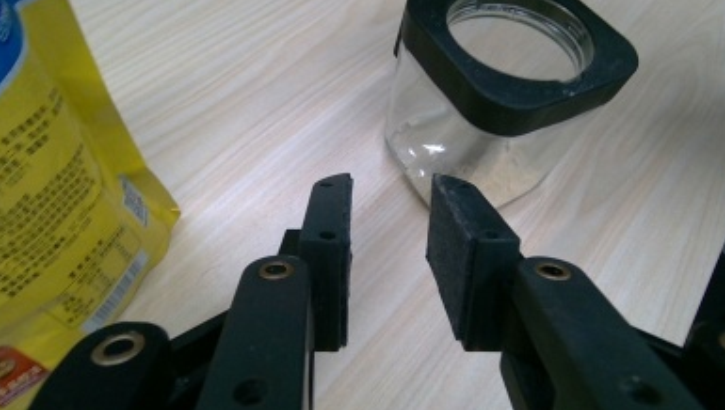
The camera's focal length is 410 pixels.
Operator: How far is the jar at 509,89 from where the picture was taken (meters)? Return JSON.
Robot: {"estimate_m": 0.140}
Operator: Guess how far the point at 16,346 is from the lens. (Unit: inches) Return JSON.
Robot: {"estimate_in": 5.0}
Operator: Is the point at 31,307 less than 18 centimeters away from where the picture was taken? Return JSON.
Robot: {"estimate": true}
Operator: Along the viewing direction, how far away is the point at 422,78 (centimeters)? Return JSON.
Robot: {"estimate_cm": 16.4}
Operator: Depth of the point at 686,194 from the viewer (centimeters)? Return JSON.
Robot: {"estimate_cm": 22.8}
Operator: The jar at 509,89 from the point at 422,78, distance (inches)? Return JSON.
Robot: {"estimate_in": 1.5}
